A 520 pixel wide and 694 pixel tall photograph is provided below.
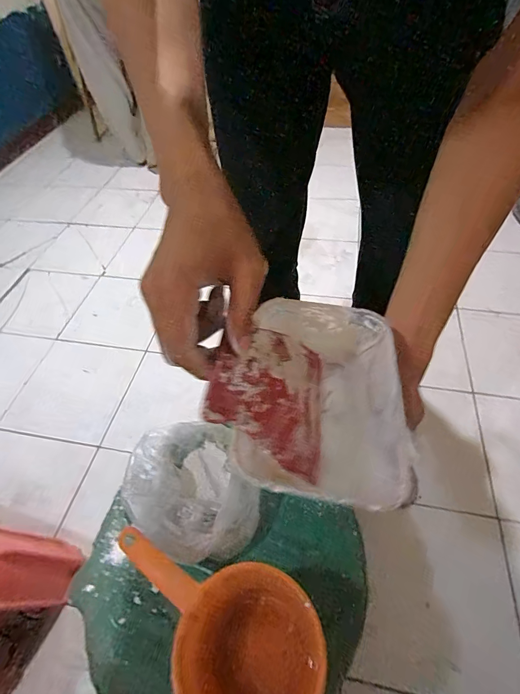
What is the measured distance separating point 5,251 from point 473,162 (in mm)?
1541

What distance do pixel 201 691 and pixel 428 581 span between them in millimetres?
514

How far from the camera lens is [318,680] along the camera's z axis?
11.99 inches

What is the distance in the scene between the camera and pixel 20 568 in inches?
21.88

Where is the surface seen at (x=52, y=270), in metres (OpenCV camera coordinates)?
(-0.728, -0.268, 1.240)

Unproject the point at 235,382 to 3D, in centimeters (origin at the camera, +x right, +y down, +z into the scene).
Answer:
(-1.7, 2.5, 24.8)

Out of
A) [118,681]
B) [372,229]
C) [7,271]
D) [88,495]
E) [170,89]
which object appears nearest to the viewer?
[170,89]

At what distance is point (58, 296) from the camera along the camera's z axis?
3.785ft

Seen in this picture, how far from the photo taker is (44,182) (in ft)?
5.900

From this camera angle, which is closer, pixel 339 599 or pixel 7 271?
pixel 339 599

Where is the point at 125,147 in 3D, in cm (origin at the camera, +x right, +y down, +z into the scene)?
(-61.1, -90.8, 161.4)

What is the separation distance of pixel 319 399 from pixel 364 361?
56 millimetres

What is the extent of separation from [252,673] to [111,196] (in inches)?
62.30

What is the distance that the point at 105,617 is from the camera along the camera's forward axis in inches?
17.07

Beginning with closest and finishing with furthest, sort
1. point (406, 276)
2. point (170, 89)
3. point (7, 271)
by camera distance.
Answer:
point (170, 89), point (406, 276), point (7, 271)

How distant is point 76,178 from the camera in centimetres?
193.1

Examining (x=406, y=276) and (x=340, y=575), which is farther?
(x=340, y=575)

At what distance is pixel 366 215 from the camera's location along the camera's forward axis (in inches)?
20.93

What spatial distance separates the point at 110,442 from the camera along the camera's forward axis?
2.792ft

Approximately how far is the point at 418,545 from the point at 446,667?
177mm

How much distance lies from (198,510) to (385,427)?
336mm

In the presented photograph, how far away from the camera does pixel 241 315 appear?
242 millimetres

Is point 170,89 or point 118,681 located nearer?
point 170,89
